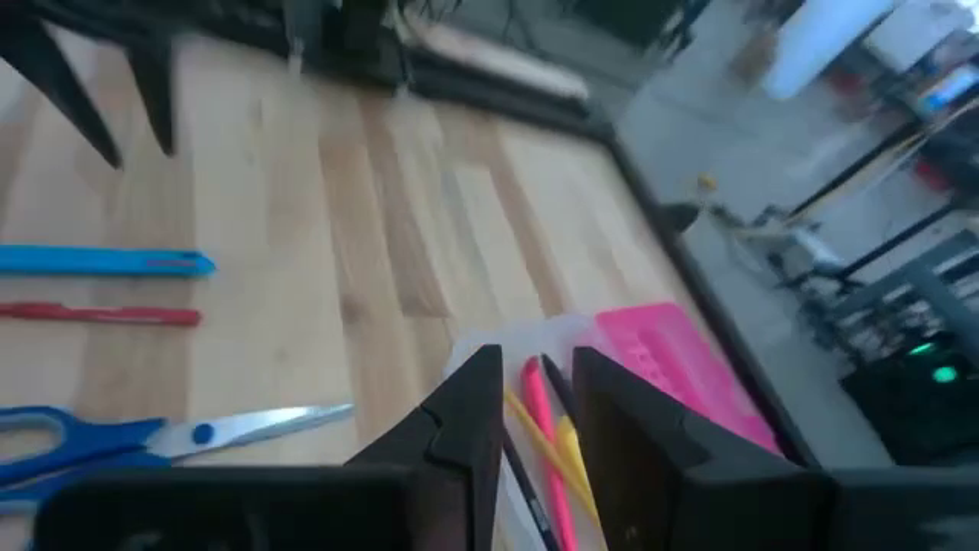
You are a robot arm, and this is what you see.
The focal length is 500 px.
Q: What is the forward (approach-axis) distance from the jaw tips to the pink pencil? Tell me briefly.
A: The pink pencil: 20.6 cm.
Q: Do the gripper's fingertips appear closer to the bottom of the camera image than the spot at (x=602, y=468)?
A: No.
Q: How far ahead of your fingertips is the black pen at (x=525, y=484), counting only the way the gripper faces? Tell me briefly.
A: Estimated 15.4 cm.
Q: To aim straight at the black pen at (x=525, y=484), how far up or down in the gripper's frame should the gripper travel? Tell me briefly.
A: Just 17.7 cm down.
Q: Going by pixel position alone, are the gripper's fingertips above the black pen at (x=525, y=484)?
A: Yes.
